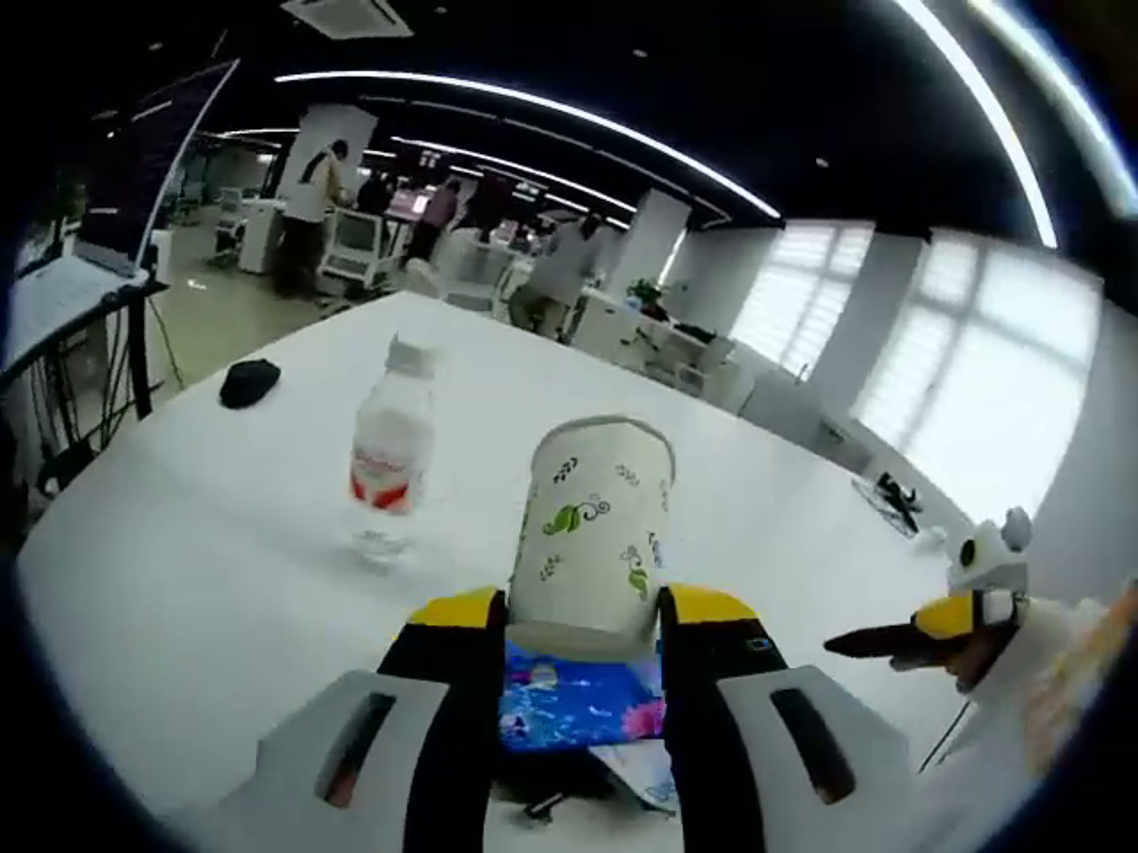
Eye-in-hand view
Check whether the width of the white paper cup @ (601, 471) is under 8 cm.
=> Yes.
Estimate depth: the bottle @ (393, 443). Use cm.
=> Around 20.7 cm.
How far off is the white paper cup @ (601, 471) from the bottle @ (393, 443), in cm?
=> Around 14.6 cm.
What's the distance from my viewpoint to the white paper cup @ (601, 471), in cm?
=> Around 12.3 cm.
